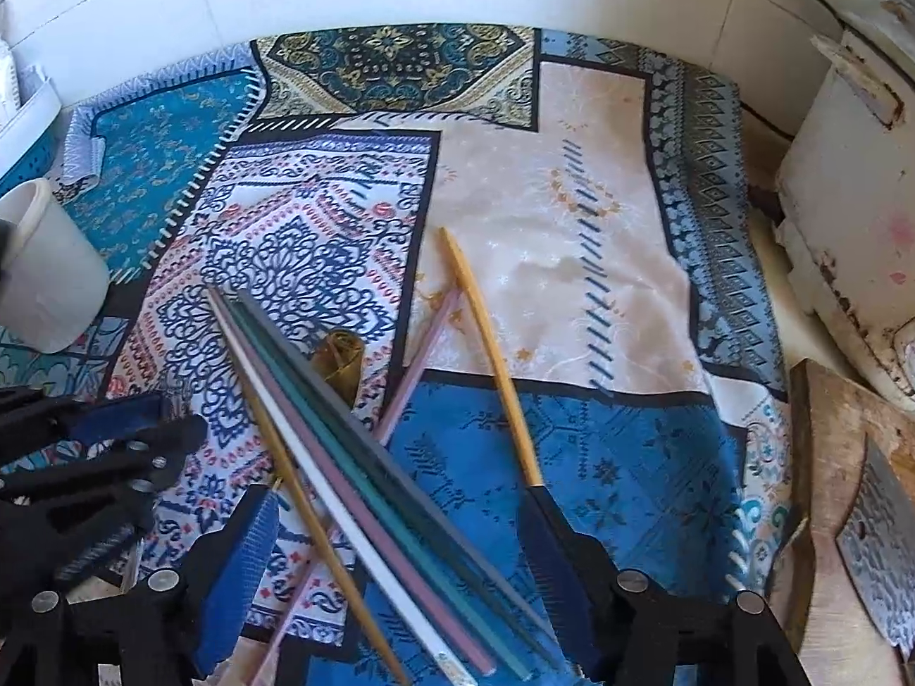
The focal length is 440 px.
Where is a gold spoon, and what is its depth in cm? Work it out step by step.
Pixel: (339, 354)
Edge pixels: (326, 383), (364, 348)
Span in the image = sqrt((364 - 326)**2 + (383 - 348)**2) = 52 px
True span ~ 2.4 cm
Depth = focal length * true span / span in the image = 440 * 2.4 / 52 = 20.3 cm
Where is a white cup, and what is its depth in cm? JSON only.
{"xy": [48, 272], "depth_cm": 19.3}
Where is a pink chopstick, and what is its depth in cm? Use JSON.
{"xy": [421, 358], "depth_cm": 21.0}
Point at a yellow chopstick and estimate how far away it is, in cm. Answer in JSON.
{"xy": [501, 372], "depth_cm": 19.7}
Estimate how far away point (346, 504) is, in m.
0.182
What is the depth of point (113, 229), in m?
0.280
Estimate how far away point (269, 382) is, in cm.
20.6
